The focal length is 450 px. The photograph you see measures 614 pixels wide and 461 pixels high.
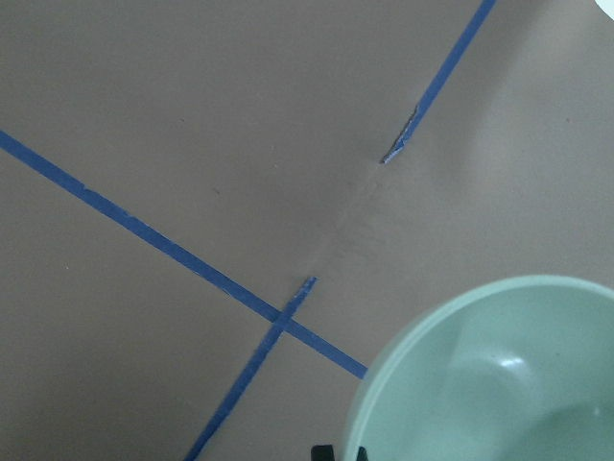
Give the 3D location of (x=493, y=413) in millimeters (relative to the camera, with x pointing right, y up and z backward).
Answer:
(84, -81, -200)

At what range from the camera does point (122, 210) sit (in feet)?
1.019

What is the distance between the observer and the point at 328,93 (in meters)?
0.351

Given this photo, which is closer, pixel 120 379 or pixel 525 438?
pixel 525 438

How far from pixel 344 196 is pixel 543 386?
19.4cm

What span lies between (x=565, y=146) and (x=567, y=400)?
27.7cm

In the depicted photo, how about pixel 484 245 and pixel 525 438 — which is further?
pixel 484 245

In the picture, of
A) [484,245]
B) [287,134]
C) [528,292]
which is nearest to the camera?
[528,292]

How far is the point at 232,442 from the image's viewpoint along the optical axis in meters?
0.318

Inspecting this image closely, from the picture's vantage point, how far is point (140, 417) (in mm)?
305

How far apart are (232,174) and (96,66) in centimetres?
11.9

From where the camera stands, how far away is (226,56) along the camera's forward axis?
33.4 centimetres

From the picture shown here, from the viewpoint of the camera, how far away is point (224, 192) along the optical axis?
32.7 centimetres

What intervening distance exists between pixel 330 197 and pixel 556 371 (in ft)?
0.645

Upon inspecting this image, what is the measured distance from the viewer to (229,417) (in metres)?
0.318

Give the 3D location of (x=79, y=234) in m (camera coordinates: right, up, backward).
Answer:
(-0.155, -0.001, -0.303)

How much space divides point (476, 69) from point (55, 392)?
406 millimetres

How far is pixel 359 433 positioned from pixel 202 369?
176 millimetres

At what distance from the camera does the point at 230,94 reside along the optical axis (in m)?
0.333

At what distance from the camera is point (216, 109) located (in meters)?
0.330

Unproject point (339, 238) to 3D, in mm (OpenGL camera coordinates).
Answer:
(25, -4, -345)

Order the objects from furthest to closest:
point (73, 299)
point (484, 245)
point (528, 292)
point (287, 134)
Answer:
point (484, 245) > point (287, 134) > point (73, 299) > point (528, 292)
